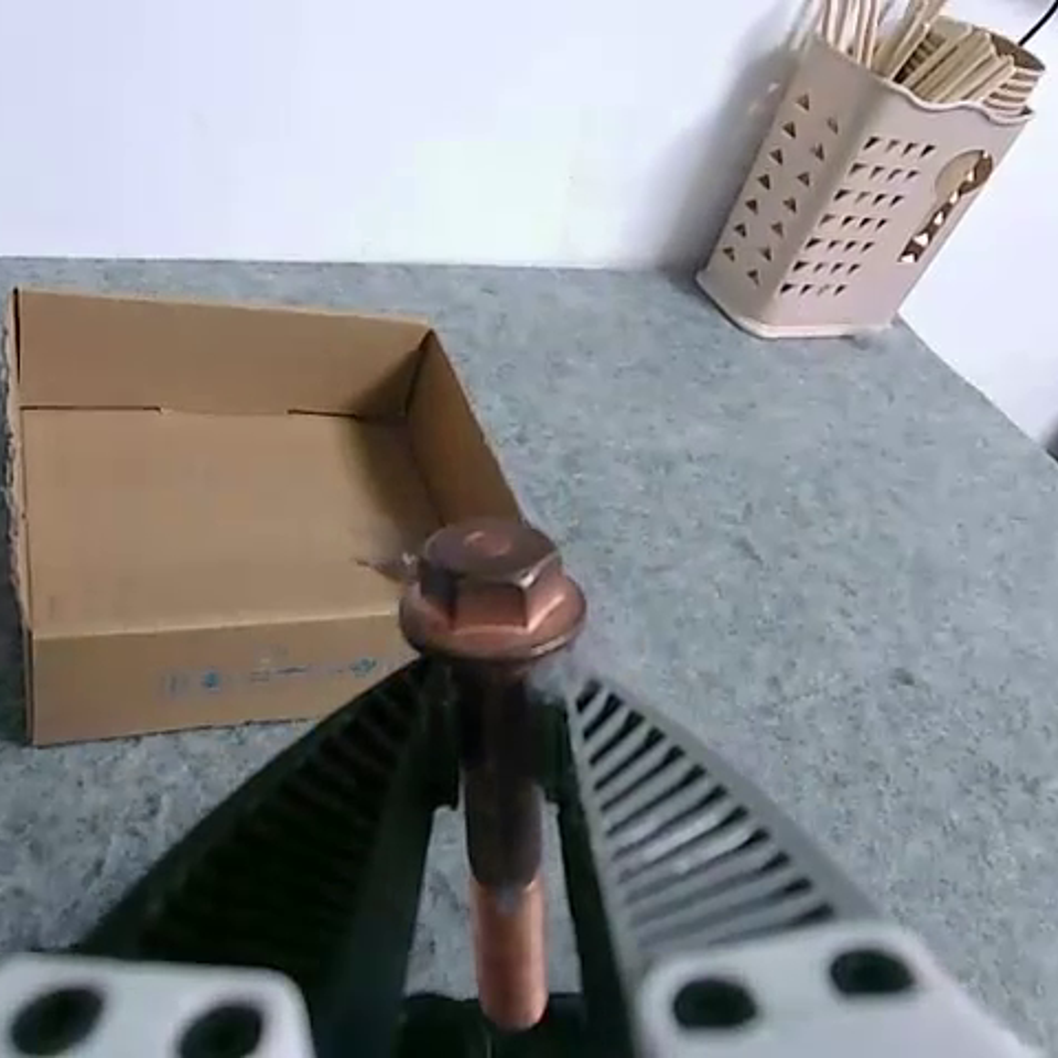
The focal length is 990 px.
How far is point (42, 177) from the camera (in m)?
0.411
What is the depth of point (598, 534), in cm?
44.4
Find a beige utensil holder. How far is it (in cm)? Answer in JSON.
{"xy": [873, 177], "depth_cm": 56.6}
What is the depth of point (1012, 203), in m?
0.756
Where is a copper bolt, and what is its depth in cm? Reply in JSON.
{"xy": [494, 607], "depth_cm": 11.0}
